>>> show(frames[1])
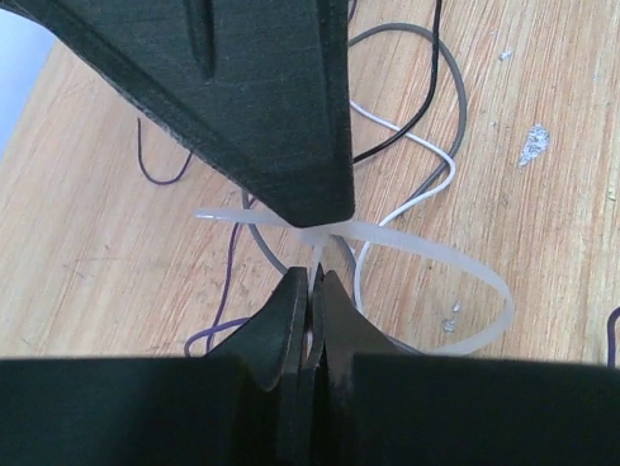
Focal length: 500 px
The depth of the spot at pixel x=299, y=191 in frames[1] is 90 mm.
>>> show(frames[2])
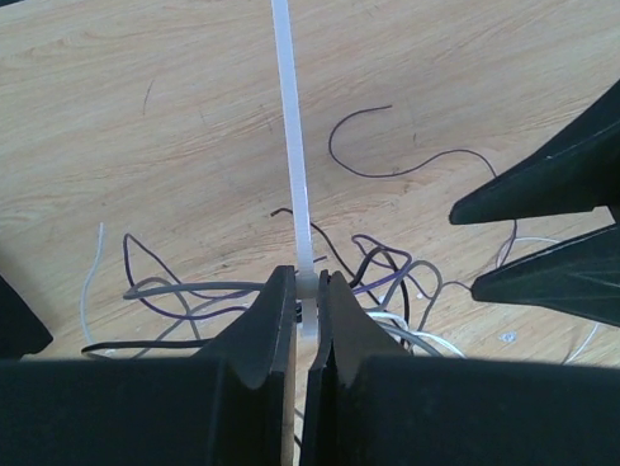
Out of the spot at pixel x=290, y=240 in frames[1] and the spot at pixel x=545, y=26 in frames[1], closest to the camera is the spot at pixel x=545, y=26 in frames[1].
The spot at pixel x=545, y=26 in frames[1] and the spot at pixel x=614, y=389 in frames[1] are 210 mm apart.
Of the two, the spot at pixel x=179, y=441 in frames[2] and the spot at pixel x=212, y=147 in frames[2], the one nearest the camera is the spot at pixel x=179, y=441 in frames[2].
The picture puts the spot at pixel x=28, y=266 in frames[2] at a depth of 426 mm.
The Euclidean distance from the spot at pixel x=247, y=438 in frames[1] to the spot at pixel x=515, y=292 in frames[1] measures 153 mm.
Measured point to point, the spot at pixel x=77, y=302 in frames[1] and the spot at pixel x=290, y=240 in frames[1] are 178 mm apart.
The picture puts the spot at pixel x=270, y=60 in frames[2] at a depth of 522 mm.
